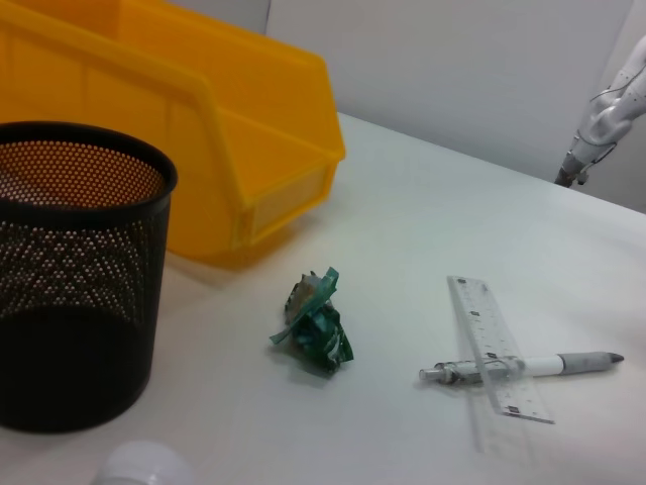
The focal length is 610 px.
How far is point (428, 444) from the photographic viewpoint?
0.974ft

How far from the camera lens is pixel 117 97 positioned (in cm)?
35.7

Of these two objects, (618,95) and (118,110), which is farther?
(618,95)

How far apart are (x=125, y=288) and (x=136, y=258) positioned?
0.044 ft

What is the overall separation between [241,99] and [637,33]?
2248 millimetres

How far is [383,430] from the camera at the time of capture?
0.298 metres

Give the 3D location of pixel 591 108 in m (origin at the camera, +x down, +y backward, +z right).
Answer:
(-0.414, -1.884, 0.836)

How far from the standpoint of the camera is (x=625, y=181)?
236.6 centimetres

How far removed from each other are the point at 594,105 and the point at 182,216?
181.7 cm

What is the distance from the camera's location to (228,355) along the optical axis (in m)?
0.322

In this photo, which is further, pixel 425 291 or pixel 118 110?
pixel 425 291

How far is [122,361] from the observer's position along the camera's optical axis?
257 mm

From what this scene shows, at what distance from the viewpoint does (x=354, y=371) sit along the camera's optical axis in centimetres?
33.3

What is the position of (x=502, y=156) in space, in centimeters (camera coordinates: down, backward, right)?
(-11.0, -76.3, 22.9)

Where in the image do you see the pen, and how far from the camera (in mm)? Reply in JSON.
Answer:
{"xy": [525, 367], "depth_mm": 356}

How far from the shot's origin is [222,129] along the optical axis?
0.336 meters

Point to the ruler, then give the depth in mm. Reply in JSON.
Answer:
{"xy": [497, 349], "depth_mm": 365}

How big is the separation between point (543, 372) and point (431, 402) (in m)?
0.083

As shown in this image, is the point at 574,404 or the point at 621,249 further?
the point at 621,249
